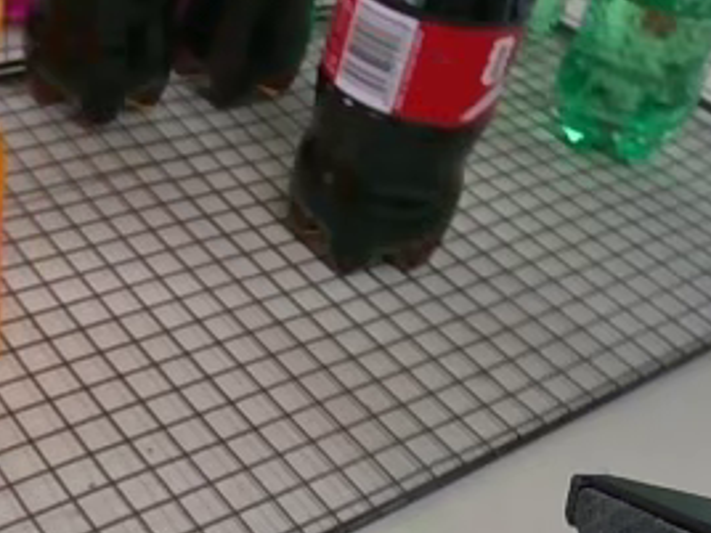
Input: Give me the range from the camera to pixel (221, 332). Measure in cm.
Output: 34.2 cm
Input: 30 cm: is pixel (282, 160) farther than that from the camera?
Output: yes
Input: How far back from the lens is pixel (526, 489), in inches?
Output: 12.6 in
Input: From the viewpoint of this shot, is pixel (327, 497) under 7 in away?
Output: no
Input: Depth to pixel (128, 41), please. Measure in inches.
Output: 15.5 in
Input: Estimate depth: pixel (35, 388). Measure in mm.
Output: 301 mm
